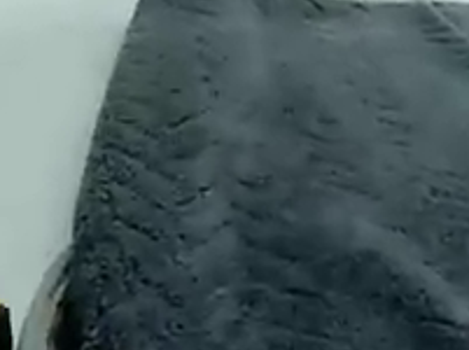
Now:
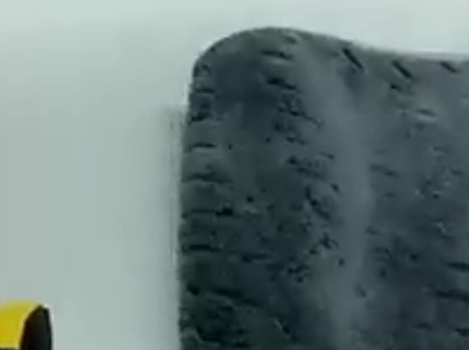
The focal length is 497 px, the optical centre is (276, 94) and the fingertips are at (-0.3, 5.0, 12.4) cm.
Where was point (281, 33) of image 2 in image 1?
out of view
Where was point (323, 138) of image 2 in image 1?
[226, 47]
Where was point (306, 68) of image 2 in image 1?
out of view
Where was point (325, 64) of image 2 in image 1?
out of view
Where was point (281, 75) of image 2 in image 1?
out of view
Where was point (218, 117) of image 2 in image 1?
[135, 28]
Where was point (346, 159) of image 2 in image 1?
[245, 66]
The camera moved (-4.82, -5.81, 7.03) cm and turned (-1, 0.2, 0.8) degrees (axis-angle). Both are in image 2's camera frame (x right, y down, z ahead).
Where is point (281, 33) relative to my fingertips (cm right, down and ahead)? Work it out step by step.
Same point in image 1: out of view, so can't triangulate
Estimated depth ≈ 25.8 cm
Right of the camera = (x − centre x) × depth ÷ focal length = (281 − 276) × 25.8 ÷ 497 = 0.3 cm
Down from the camera = (y − centre y) × depth ÷ focal length = (33 − 94) × 25.8 ÷ 497 = -3.2 cm
Offset = (right, down, depth) − fingertips = (0.3, -3.2, 25.8) − (-0.3, 5.0, 12.4) = (0.6, -8.2, 13.4) cm
Would the fingertips close on that exact spot? no
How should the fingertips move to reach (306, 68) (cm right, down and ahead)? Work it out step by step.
Same point in image 1: out of view, so can't triangulate
Estimated depth ≈ 24.1 cm
Right of the camera = (x − centre x) × depth ÷ focal length = (306 − 276) × 24.1 ÷ 497 = 1.5 cm
Down from the camera = (y − centre y) × depth ÷ focal length = (68 − 94) × 24.1 ÷ 497 = -1.3 cm
Offset = (right, down, depth) − fingertips = (1.5, -1.3, 24.1) − (-0.3, 5.0, 12.4) = (1.8, -6.3, 11.7) cm
Would the fingertips close on that exact spot? no
